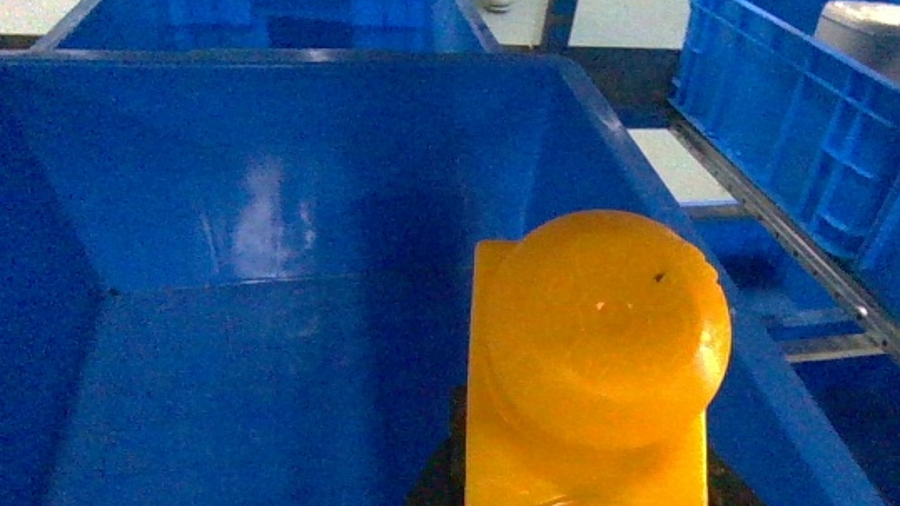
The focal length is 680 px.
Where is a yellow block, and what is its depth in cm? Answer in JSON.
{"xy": [601, 334], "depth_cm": 6.8}
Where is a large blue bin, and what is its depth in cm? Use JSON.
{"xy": [227, 403], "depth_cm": 42.4}
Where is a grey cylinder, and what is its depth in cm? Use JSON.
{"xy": [880, 35], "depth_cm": 76.3}
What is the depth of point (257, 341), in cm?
46.2
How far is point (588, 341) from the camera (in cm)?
6.8
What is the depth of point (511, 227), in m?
0.518
